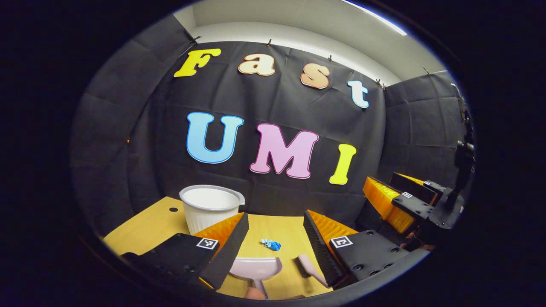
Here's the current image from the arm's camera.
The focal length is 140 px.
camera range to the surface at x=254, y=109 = 736 mm
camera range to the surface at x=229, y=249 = 77 mm
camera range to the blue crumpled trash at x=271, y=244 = 491 mm
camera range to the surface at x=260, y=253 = 432 mm
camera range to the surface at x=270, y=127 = 751 mm
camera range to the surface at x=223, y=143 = 720 mm
